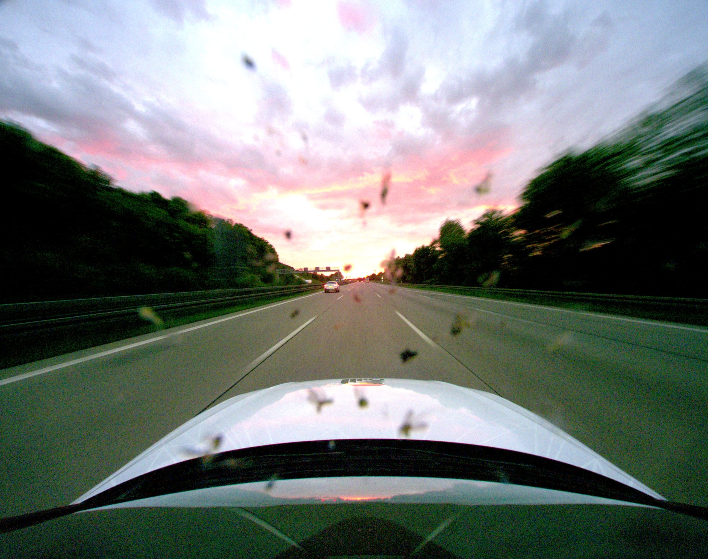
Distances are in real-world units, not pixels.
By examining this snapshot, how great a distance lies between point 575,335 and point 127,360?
10.4 metres

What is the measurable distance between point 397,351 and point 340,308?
9.25 metres

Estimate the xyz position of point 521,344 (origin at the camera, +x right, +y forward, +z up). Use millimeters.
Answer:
(3702, 6052, -1496)

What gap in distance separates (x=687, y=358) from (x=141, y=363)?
10119 mm

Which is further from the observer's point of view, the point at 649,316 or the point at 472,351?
the point at 649,316

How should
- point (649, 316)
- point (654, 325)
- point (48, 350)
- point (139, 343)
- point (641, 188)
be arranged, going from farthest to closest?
point (641, 188) → point (649, 316) → point (654, 325) → point (139, 343) → point (48, 350)

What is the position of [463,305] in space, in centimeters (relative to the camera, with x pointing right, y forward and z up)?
(612, 1551, -156)

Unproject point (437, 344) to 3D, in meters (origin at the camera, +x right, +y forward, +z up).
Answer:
(1.83, 6.17, -1.53)

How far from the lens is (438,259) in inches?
2243

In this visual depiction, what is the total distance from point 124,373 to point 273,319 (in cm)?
629

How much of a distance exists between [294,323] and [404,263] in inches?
2760

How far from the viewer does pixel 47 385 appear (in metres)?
4.12

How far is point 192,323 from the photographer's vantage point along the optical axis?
10.5 meters

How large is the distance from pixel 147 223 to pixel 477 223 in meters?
53.7

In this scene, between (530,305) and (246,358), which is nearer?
(246,358)

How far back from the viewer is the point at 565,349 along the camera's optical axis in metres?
5.53

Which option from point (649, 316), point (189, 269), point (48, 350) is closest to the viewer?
point (48, 350)

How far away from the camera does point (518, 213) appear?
18.5 m

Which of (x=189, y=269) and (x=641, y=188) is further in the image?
(x=189, y=269)

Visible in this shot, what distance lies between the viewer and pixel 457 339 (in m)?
6.73

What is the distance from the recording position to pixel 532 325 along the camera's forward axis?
27.1 ft

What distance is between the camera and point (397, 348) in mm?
5894

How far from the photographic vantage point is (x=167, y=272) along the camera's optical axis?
4485cm
